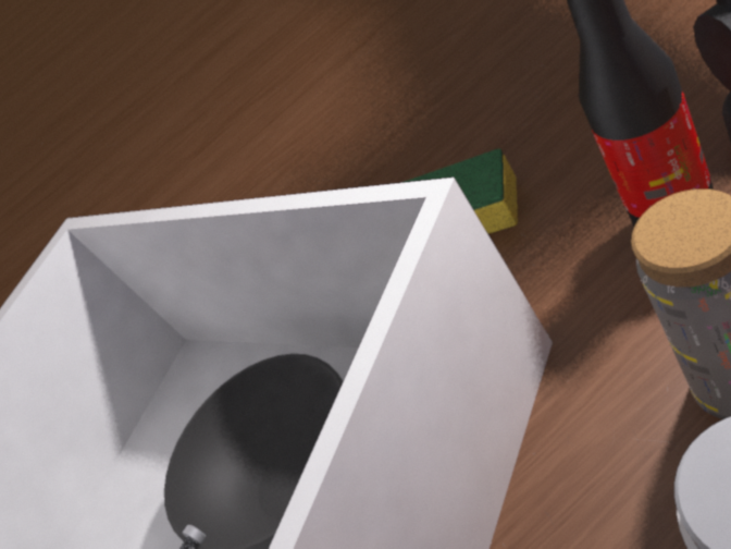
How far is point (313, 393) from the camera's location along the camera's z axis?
0.643 meters

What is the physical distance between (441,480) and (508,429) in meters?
0.085

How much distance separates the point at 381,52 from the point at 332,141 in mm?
155

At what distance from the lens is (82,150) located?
1.302 meters

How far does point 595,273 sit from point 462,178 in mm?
153

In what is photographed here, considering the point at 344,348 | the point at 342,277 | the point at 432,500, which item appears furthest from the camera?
the point at 344,348

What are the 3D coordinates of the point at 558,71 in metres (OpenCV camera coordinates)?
(0.189, -0.198, 0.802)

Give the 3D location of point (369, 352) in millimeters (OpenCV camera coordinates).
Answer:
(2, 41, 429)

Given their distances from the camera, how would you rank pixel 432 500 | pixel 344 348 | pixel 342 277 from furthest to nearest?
pixel 344 348
pixel 342 277
pixel 432 500

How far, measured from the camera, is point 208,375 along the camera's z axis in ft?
2.509

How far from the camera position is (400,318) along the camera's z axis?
44.2 cm

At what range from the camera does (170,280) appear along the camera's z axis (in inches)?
28.40

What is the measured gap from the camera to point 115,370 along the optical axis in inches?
29.66

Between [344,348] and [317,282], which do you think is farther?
[344,348]

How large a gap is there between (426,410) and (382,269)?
141 millimetres

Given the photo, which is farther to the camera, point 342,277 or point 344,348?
point 344,348

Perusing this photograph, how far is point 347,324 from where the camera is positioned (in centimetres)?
66.1

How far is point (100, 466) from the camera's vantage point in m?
0.739

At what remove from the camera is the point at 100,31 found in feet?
5.524

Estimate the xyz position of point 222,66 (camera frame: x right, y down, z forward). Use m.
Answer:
(-0.215, -0.311, 1.236)

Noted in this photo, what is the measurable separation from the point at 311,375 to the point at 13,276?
66.4 cm

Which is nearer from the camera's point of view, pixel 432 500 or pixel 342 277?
pixel 432 500

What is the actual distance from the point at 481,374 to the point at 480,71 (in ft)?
1.505
